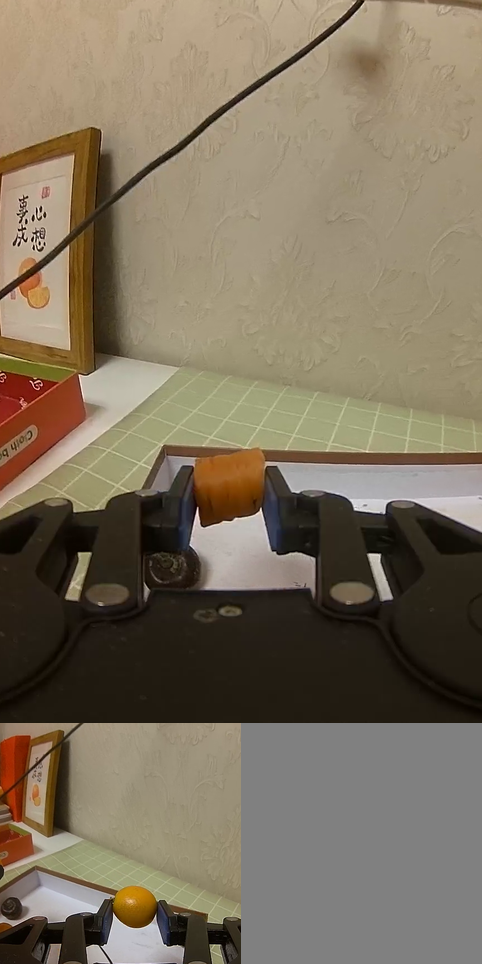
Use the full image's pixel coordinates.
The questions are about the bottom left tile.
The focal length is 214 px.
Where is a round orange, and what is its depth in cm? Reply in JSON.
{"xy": [134, 906], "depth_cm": 13.4}
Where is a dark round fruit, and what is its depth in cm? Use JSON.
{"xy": [11, 908], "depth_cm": 30.8}
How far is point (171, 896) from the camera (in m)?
0.398
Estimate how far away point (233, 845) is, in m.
0.383
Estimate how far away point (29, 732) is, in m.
0.764
